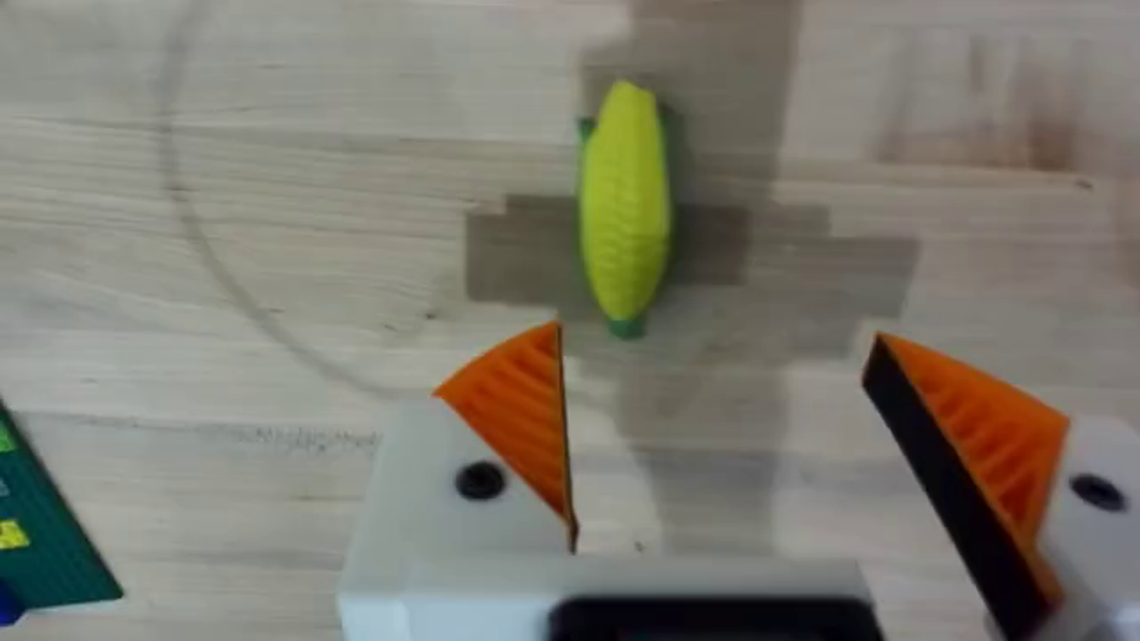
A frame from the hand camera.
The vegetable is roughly 3.4 centimeters across.
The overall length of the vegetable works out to 9.5 centimeters.
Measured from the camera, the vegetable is 22.9 centimeters away.
